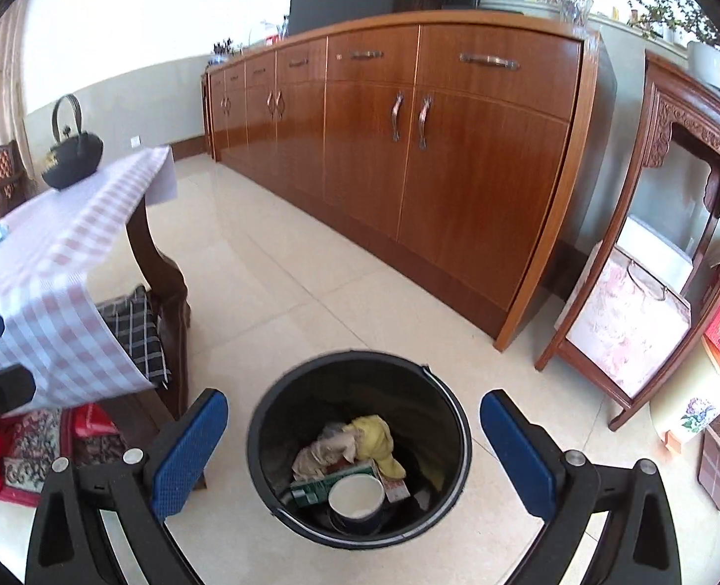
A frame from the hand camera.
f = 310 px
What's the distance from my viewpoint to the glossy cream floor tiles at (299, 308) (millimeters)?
The scene depth at the glossy cream floor tiles at (299, 308) is 794 mm.

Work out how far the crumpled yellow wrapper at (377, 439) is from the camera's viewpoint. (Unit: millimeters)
The crumpled yellow wrapper at (377, 439) lies at roughly 410 mm from the camera.

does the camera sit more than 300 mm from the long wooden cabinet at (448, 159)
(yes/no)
Yes.

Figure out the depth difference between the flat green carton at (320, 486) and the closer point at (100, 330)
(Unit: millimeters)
Subtracting the depth of the point at (100, 330) from that of the flat green carton at (320, 486) gives 209 mm.

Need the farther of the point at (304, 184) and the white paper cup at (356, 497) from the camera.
Of the point at (304, 184) and the white paper cup at (356, 497), the more distant from the viewpoint is the point at (304, 184).

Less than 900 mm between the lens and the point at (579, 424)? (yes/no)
Yes.

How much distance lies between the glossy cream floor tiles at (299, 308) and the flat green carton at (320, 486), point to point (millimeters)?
The actual distance between the glossy cream floor tiles at (299, 308) and the flat green carton at (320, 486) is close to 493 mm.

